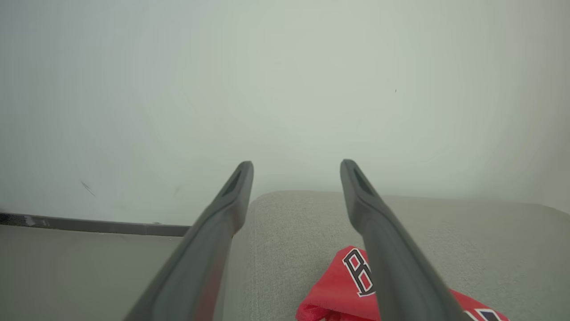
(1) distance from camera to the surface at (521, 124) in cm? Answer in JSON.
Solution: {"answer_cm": 71.0}
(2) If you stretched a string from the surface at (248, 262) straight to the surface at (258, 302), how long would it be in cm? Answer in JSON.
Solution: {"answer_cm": 8.1}
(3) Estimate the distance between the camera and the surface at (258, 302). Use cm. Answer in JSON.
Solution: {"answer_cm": 30.2}
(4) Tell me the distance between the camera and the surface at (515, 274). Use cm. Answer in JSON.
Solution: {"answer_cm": 38.6}
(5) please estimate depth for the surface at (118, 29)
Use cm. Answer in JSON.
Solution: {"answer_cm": 50.2}
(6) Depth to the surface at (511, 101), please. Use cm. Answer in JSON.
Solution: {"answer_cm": 66.9}
